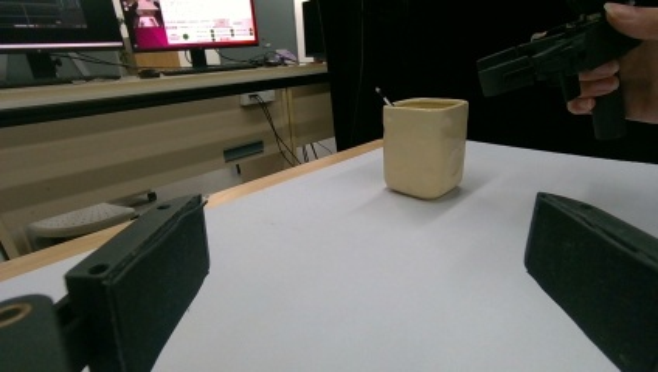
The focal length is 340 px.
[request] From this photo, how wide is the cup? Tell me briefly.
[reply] Close to 96 mm.
